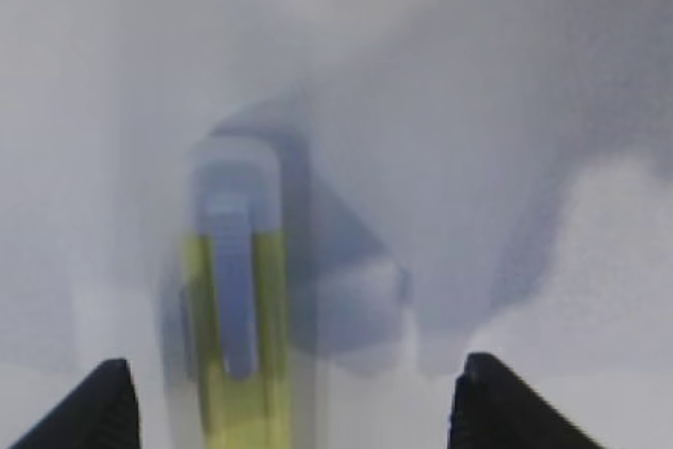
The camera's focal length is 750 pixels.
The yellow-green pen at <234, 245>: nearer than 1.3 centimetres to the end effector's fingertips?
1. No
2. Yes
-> 1.
